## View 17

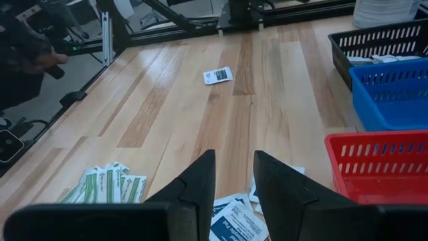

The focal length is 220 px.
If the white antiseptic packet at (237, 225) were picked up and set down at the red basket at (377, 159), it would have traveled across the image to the right.
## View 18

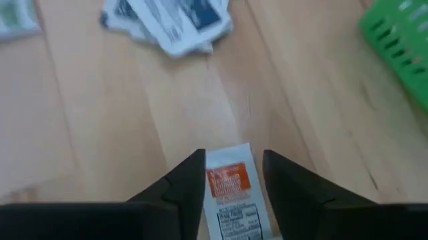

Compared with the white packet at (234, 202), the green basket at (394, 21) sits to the right in the photo.
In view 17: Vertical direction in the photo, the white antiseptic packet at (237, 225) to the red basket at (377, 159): up.
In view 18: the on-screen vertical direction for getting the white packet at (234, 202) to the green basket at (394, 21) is up
